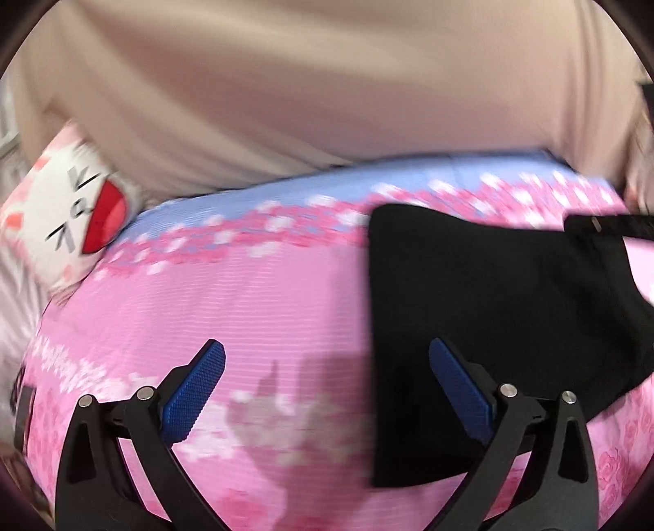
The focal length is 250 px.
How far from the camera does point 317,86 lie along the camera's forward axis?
0.262m

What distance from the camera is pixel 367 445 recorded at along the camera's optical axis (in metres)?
0.136

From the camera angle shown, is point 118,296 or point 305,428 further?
point 118,296

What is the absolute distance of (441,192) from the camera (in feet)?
1.104

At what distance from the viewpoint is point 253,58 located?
224 mm

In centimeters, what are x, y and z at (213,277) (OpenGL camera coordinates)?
(-13.8, -1.7, -28.9)

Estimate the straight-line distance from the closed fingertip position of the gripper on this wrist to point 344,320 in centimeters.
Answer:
8.7

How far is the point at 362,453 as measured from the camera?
0.432 ft

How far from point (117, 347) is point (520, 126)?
2.242 ft

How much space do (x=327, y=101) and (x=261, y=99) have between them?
0.091m

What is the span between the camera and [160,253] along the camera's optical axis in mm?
362

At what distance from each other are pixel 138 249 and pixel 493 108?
65.8cm

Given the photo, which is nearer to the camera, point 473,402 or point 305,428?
point 473,402

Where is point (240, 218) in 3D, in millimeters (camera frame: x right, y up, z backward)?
(-136, 73, -383)

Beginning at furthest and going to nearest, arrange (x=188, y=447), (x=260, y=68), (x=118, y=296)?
(x=118, y=296), (x=260, y=68), (x=188, y=447)

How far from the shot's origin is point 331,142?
14.18 inches

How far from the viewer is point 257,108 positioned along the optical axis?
301mm

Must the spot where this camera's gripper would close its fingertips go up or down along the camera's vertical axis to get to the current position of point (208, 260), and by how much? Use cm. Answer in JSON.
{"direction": "up", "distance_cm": 3.9}

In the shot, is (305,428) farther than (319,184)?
No

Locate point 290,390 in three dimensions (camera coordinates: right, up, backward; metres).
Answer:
(-0.028, -0.098, -0.176)

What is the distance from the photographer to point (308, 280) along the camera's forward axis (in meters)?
0.259

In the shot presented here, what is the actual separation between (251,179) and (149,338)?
328 millimetres

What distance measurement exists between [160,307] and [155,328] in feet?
0.109

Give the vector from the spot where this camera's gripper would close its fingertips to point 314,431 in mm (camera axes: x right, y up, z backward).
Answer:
(-8, -83, -18)

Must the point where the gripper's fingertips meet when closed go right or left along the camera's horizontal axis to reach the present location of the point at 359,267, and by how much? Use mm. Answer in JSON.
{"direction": "right", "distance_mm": 36}

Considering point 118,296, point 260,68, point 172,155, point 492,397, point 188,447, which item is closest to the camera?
point 492,397

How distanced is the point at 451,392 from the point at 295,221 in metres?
0.298
